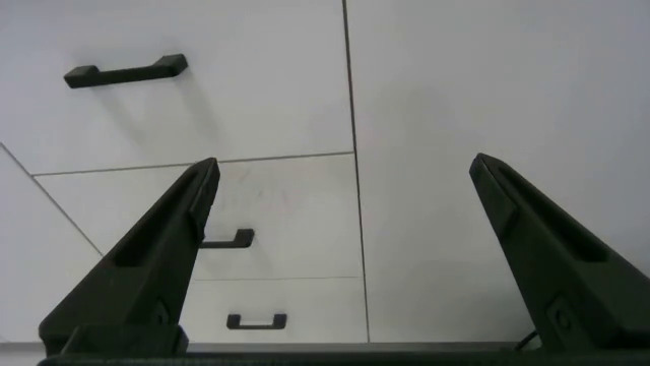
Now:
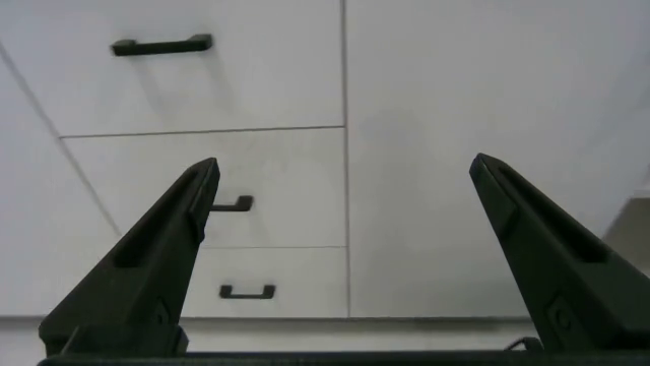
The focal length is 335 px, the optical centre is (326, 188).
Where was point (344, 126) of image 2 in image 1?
[354, 152]
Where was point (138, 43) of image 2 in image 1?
[99, 71]
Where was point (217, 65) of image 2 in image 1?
[196, 91]
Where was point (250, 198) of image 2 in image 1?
[250, 232]
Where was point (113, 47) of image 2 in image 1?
[66, 78]
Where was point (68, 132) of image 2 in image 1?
[39, 170]
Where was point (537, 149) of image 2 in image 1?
[593, 167]
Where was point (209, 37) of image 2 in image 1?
[182, 59]
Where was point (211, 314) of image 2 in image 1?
[220, 341]
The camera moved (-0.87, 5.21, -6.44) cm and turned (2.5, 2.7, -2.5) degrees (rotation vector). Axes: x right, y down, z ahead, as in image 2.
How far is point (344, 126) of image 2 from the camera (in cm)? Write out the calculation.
Match in image 1: (354, 152)
Lens distortion: small
Without the rotation = (354, 152) rotated by (-2.5, -2.7, 2.5) degrees = (339, 168)
Parallax in y = 168 - 126 = 42 px
Pixels from centre = 168 - 188 = -20 px
Depth = (focal length × move down - pixels from centre × move ahead) / parallax = (335 × 5.21 - (-20) × (-6.44)) / 42 = (1745.35 - 128.8) / 42 = 1616.55 / 42 = 38.5 cm
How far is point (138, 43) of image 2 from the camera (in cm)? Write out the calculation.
Match in image 1: (99, 71)
Lens distortion: small
Without the rotation = (99, 71) rotated by (-2.5, -2.7, 2.5) degrees = (84, 73)
Parallax in x = 84 - 138 = -54 px
Pixels from centre = 84 - 326 = -242 px
Depth = (focal length × move right - pixels from centre × move ahead) / parallax = (335 × (-0.87) - (-242) × (-6.44)) / (-54) = (-291.45 - 1558.48) / (-54) = -1849.93 / (-54) = 34.3 cm
